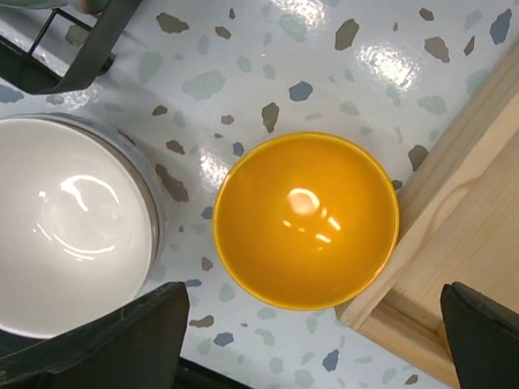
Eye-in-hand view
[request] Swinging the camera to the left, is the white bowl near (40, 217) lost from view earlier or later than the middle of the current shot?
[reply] later
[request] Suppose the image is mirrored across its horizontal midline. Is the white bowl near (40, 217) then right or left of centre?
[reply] left
